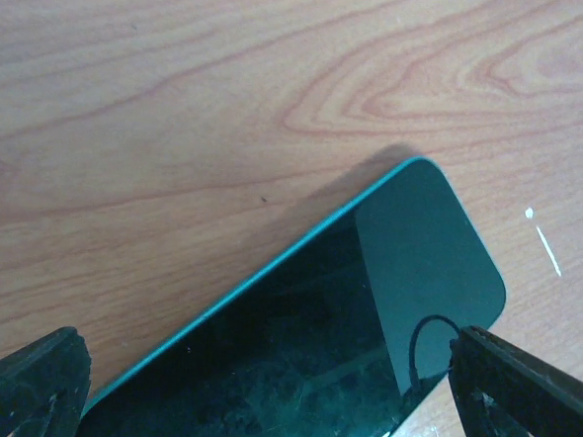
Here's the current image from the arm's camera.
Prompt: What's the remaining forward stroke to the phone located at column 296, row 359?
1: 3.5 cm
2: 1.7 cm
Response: 2

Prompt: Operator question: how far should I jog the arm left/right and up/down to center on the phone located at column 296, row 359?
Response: right 0.9 cm and down 2.0 cm

